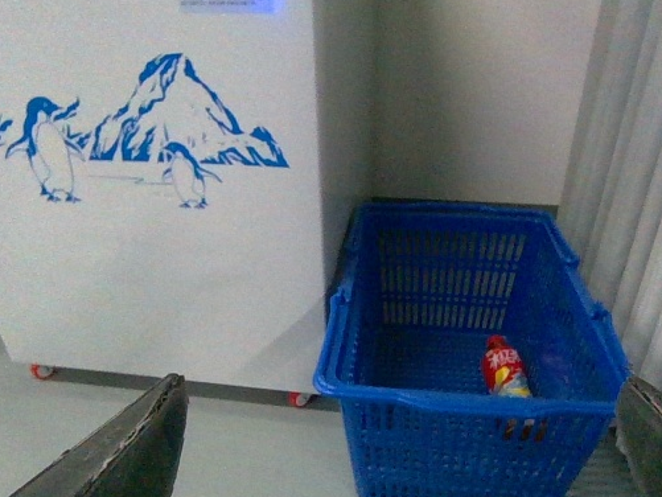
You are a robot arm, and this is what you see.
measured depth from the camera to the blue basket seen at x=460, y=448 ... 59.4cm.
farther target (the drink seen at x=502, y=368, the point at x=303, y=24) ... The drink seen at x=502, y=368.
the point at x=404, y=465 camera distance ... 62.8cm.
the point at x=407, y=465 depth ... 62.7cm.
